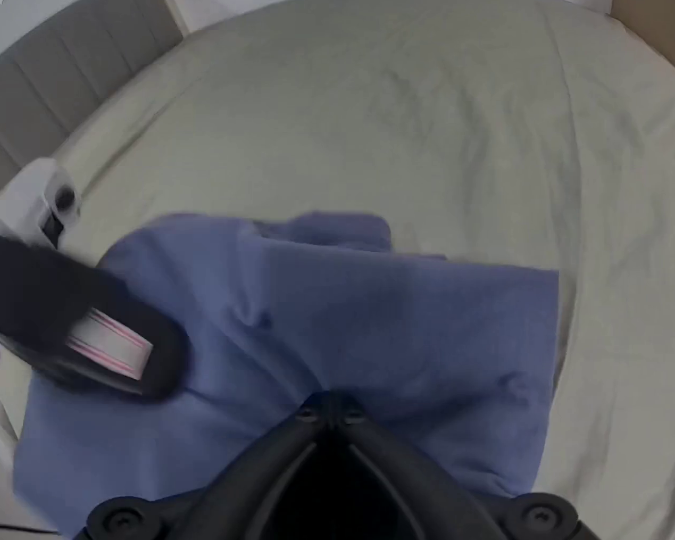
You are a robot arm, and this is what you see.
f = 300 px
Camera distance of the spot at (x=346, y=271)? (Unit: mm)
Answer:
129
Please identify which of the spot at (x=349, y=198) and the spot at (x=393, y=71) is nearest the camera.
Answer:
spot at (x=349, y=198)
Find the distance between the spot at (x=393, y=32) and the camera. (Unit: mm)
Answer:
328
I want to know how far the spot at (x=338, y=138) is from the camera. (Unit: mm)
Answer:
212
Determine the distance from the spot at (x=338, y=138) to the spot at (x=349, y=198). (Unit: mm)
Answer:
65
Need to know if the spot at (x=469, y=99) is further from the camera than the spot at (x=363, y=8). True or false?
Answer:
false
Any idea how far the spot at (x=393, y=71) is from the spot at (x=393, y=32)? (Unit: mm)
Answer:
150
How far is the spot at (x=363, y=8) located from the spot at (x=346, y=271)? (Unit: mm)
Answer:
605
